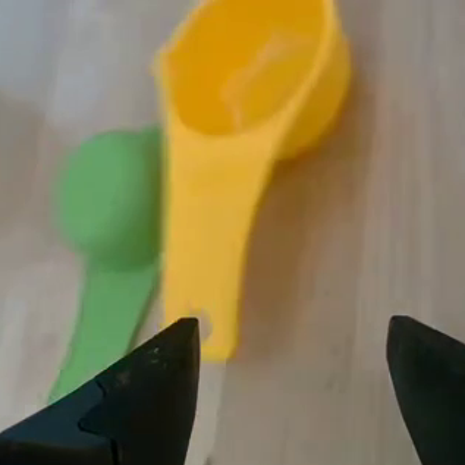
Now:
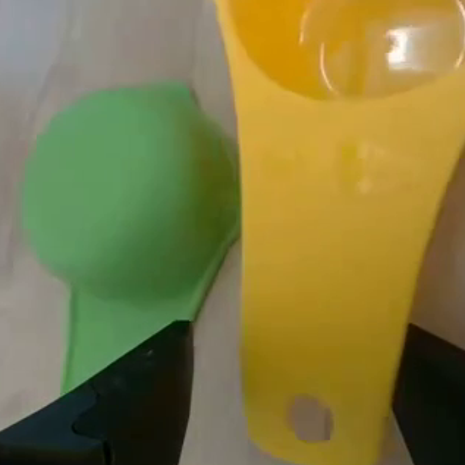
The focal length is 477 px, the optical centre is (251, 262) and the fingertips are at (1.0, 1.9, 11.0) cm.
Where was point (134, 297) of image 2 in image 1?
[119, 265]
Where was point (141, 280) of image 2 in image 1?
[121, 252]
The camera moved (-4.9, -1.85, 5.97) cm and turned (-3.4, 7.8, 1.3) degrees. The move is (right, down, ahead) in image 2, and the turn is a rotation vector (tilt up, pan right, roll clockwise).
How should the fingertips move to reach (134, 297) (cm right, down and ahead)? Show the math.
Match in image 1: (119, 265)
Lens distortion: small
With the camera's turn undone = (119, 265) rotated by (3.4, -7.8, -1.3) degrees = (45, 240)
Disparity in x = 45 − 134 = -89 px
Pixels from centre = 45 − 251 = -206 px
Depth = (focal length × move right − pixels from centre × move ahead) ÷ disparity = (477 × (-4.9) − (-206) × 5.97) ÷ (-89) = (-2337.3 − (-1229.82)) ÷ (-89) = -1107.48 ÷ (-89) = 12.4 cm
Right of the camera = (x − centre x) × depth ÷ focal length = (134 − 251) × 12.4 ÷ 477 = -3.0 cm
Down from the camera = (y − centre y) × depth ÷ focal length = (297 − 262) × 12.4 ÷ 477 = 0.9 cm
From the fingertips = (right, down, depth) − fingertips = (-3.0, 0.9, 12.4) − (1.0, 1.9, 11.0) = (-4.0, -1.0, 1.4) cm
Between the fingers? no
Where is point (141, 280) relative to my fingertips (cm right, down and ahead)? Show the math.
Match in image 1: (121, 252)
Lens distortion: small
With the camera's turn undone = (121, 252) rotated by (3.4, -7.8, -1.3) degrees = (47, 226)
Disparity in x = 47 − 141 = -94 px
Pixels from centre = 47 − 251 = -204 px
Depth = (focal length × move right − pixels from centre × move ahead) ÷ disparity = (477 × (-4.9) − (-204) × 5.97) ÷ (-94) = (-2337.3 − (-1217.88)) ÷ (-94) = -1119.42 ÷ (-94) = 11.9 cm
Right of the camera = (x − centre x) × depth ÷ focal length = (141 − 251) × 11.9 ÷ 477 = -2.7 cm
Down from the camera = (y − centre y) × depth ÷ focal length = (280 − 262) × 11.9 ÷ 477 = 0.4 cm
From the fingertips = (right, down, depth) − fingertips = (-2.7, 0.4, 11.9) − (1.0, 1.9, 11.0) = (-3.7, -1.5, 0.9) cm
Between the fingers? maybe
